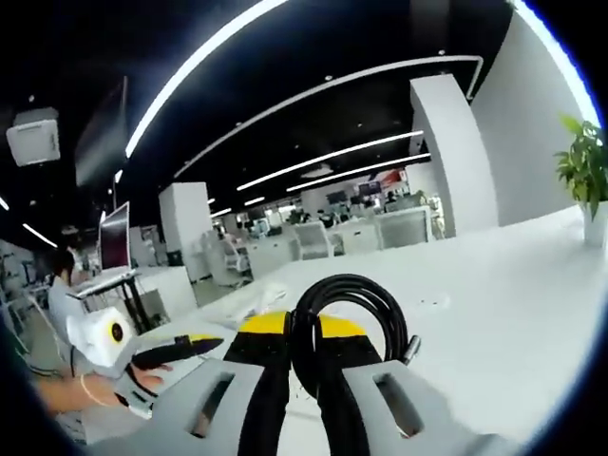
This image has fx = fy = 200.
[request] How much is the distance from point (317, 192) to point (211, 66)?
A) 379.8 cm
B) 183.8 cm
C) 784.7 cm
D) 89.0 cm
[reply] A)
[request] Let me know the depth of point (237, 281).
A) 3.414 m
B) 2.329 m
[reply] A)
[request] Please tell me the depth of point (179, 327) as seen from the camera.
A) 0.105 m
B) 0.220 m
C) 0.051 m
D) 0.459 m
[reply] D)
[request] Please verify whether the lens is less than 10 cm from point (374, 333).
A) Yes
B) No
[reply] B)
